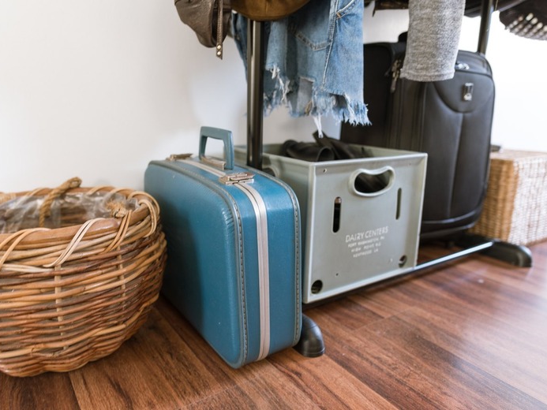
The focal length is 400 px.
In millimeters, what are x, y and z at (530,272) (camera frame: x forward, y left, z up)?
(1265, -796, -210)

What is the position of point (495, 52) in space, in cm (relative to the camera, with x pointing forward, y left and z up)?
(187, -102, 70)

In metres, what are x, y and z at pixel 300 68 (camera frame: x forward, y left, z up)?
(0.94, -0.06, 0.32)

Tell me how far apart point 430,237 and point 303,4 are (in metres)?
0.77

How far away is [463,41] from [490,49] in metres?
0.23

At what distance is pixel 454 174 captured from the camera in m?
1.19

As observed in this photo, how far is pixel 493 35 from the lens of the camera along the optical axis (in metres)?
1.85

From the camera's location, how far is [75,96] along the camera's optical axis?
99cm

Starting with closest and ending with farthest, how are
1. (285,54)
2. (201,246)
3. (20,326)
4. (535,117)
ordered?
(20,326) → (201,246) → (285,54) → (535,117)

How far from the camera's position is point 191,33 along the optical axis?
110 cm

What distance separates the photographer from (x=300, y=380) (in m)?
0.74

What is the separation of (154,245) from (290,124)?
772 millimetres

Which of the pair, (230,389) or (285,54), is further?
(285,54)

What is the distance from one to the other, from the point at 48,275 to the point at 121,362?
27cm

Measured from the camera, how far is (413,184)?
1.02 meters

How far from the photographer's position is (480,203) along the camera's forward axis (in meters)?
1.31

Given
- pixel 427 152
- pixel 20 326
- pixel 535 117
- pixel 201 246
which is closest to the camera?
pixel 20 326

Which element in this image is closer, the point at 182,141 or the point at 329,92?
the point at 329,92

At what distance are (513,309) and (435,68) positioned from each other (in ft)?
2.11

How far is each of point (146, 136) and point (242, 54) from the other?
344 millimetres

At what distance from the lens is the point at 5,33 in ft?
2.91

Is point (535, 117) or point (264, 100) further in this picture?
point (535, 117)

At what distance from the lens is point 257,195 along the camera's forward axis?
2.35 ft
